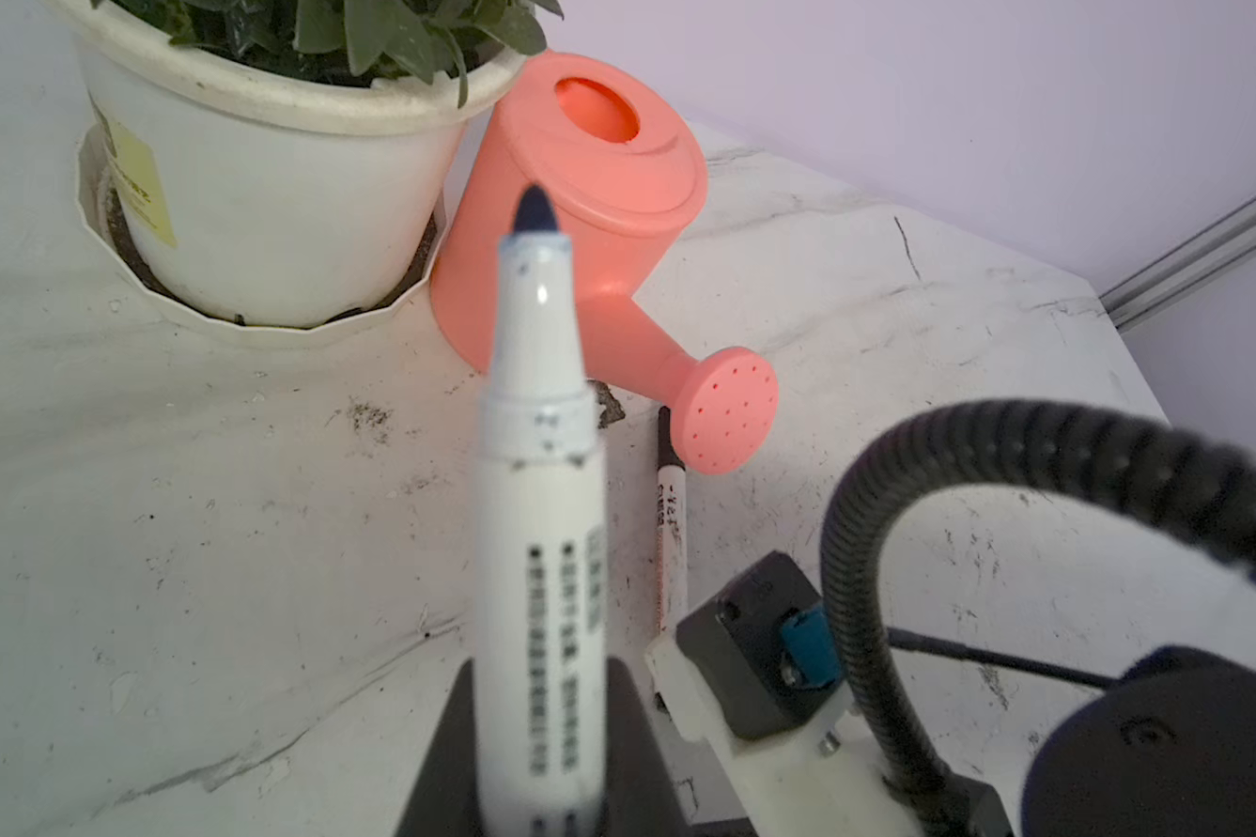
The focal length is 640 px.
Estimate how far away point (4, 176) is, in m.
0.281
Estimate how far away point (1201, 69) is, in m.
0.491
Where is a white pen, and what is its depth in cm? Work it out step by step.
Location: (542, 494)
Edges: (475, 549), (605, 549)
Apparent span = 605 - 475 = 130 px
Real span ≈ 1.2 cm
Depth = focal length × real span / apparent span = 640 × 1.2 / 130 = 5.9 cm
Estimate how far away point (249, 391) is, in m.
0.272
